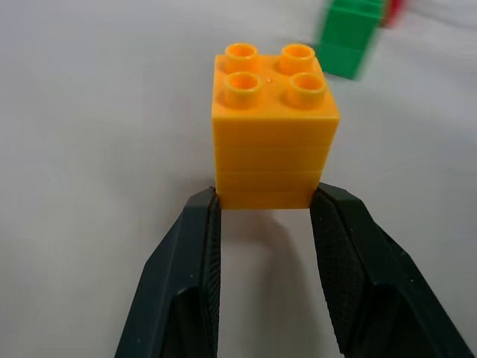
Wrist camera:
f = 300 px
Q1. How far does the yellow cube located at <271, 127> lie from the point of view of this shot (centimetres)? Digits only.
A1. 7.7

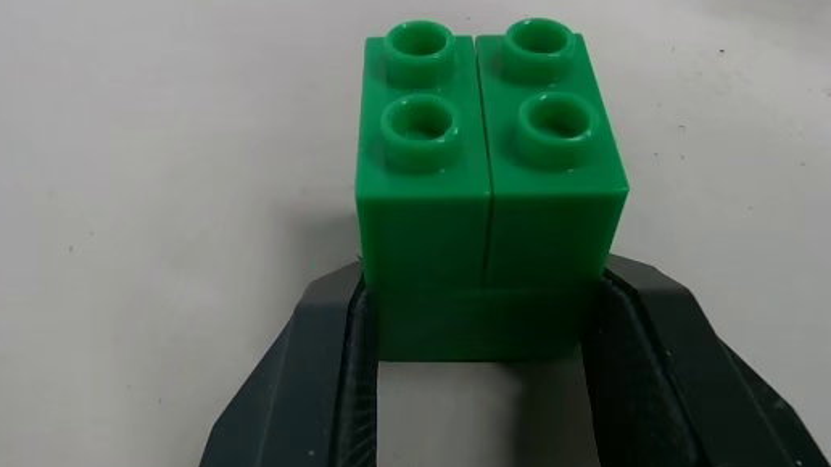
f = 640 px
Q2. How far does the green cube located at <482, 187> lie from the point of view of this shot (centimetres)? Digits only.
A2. 7.7

